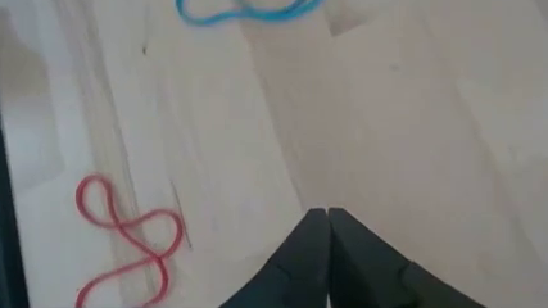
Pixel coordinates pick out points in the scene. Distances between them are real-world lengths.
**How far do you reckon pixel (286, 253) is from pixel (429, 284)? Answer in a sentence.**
The 3D distance between pixel (286, 253) and pixel (429, 284) comes to 26 millimeters.

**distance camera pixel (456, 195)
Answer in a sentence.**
The depth of pixel (456, 195) is 194 millimeters.

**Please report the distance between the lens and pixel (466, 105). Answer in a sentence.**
The estimated depth of pixel (466, 105) from the camera is 200 millimeters.

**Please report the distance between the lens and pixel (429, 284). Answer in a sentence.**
The estimated depth of pixel (429, 284) from the camera is 66 millimeters.

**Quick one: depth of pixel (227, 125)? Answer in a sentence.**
The depth of pixel (227, 125) is 239 millimeters.

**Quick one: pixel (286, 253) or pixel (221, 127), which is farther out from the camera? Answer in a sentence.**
Between pixel (221, 127) and pixel (286, 253), the more distant from the lens is pixel (221, 127).

